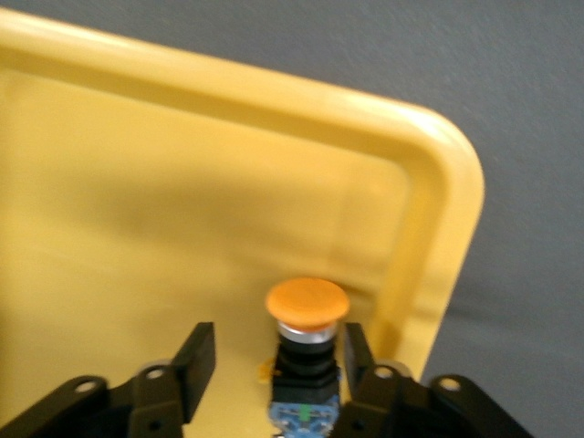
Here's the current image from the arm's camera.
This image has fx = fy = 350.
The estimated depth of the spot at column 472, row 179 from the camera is 14 cm.
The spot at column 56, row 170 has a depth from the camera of 19 cm.
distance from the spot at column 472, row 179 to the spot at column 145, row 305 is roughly 18 cm
